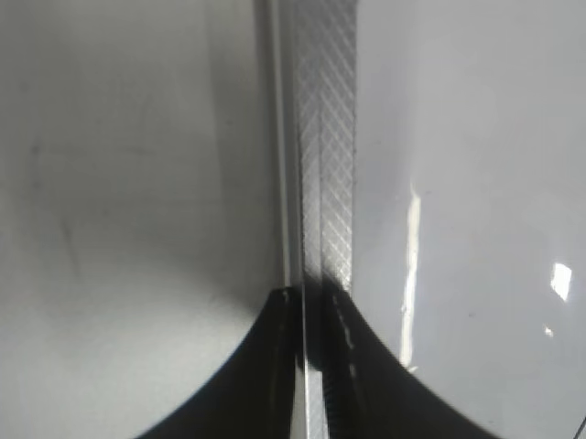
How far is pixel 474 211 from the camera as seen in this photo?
13.8 cm

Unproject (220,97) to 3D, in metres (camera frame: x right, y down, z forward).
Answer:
(-0.016, -0.024, 0.101)

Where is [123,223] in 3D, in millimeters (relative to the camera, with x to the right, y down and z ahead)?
(-39, 4, 103)

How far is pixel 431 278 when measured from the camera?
141mm

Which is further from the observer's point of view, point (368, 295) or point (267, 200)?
point (368, 295)

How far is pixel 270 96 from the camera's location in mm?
105

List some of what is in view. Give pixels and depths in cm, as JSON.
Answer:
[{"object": "blurred frame strip", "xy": [323, 164], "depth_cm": 11.2}]

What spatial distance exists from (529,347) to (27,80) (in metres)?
0.181

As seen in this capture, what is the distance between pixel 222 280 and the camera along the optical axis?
0.117 metres

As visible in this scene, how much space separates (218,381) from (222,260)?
40 millimetres

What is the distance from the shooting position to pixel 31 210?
0.314ft

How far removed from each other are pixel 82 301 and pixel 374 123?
0.084 m

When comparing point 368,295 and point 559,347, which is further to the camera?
point 559,347

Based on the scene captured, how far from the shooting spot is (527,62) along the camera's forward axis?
128mm

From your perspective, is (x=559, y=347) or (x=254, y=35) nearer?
(x=254, y=35)

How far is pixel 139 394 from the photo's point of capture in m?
0.120

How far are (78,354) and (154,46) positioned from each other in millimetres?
75

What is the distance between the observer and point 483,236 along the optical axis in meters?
0.143
